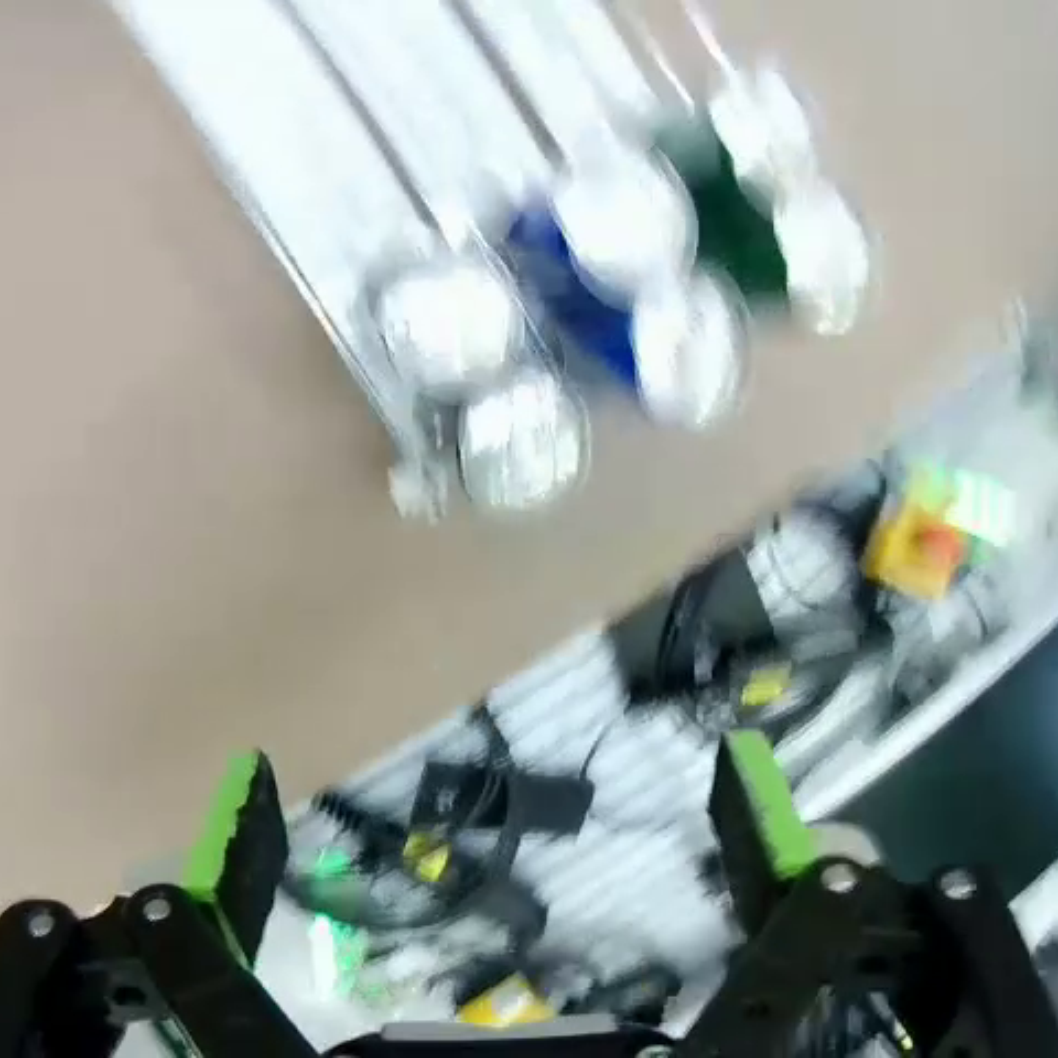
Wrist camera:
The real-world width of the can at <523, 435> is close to five centimetres.
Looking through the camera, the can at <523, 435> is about thirty centimetres away.
